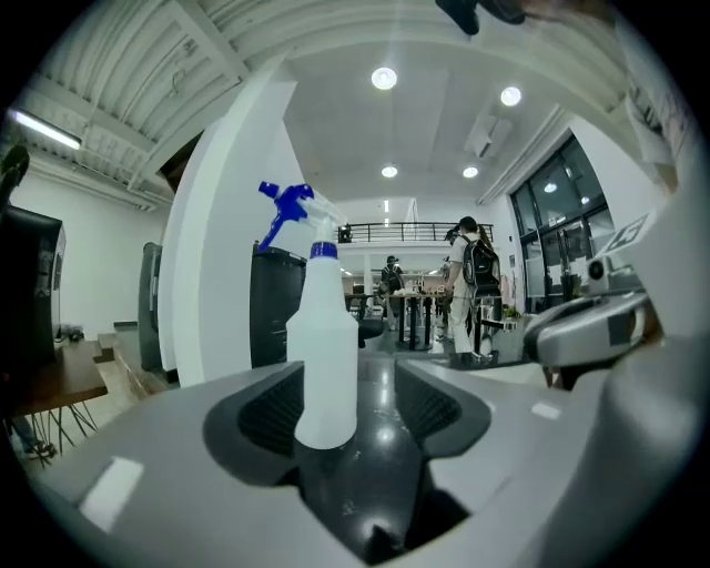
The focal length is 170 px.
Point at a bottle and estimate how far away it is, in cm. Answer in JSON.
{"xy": [322, 332], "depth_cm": 14.4}
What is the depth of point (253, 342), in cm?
86.6
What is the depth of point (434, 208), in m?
6.118
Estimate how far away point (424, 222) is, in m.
6.142
